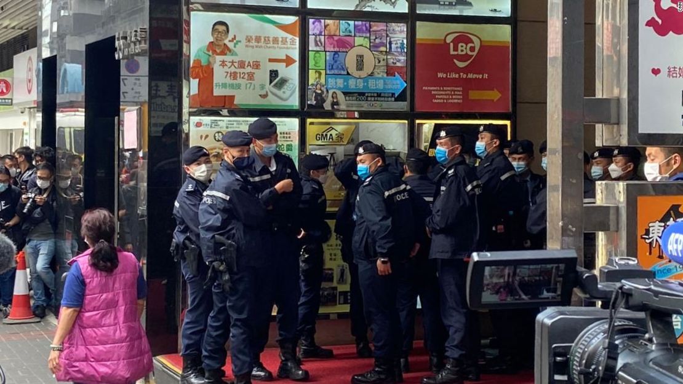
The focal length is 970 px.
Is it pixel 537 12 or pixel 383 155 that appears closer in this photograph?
pixel 383 155

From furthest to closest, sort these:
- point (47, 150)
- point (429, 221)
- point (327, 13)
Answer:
point (47, 150) → point (327, 13) → point (429, 221)

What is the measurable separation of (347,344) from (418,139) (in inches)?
82.8

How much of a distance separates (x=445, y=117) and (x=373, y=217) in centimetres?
230

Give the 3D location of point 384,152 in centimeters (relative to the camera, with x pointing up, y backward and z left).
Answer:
(34, -830, -37)

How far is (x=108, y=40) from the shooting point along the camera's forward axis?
35.3 feet

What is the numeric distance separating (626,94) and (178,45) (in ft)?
17.8

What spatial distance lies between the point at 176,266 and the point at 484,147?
9.90ft

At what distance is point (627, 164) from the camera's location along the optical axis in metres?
8.31

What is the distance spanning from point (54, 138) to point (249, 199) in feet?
25.3

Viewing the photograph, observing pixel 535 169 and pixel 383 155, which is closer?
pixel 383 155

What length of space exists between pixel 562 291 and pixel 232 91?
6.19 metres

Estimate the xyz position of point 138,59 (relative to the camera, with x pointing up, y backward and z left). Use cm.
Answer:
(125, -918, 193)

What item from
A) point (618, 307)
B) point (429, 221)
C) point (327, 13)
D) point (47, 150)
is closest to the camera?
point (618, 307)

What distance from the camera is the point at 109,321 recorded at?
19.5 feet

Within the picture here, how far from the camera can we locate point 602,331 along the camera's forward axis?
3.05m

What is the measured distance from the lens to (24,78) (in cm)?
2366

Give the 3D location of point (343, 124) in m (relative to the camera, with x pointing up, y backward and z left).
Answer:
(0.64, -9.20, -0.02)

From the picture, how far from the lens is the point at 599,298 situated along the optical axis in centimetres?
304

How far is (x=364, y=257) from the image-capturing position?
7.75m

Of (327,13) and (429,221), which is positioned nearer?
(429,221)

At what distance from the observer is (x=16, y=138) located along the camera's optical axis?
96.8 feet

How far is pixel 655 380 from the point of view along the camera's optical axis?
105 inches
